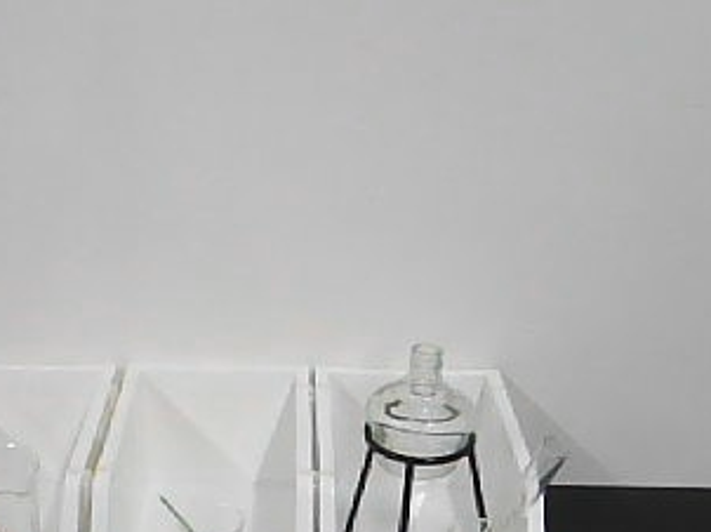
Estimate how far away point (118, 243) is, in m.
0.93
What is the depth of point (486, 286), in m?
0.94
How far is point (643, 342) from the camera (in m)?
0.96
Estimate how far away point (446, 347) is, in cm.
95.5
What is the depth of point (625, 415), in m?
0.98
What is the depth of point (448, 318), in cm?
94.7
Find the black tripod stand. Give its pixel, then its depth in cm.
(356, 500), 98.5 cm
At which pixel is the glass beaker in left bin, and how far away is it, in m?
(1, 479), 0.985 m
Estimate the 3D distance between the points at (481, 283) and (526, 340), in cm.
6.2
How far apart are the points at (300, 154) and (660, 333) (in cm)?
33.4
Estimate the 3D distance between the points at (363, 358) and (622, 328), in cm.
21.3
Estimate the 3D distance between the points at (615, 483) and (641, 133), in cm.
30.3
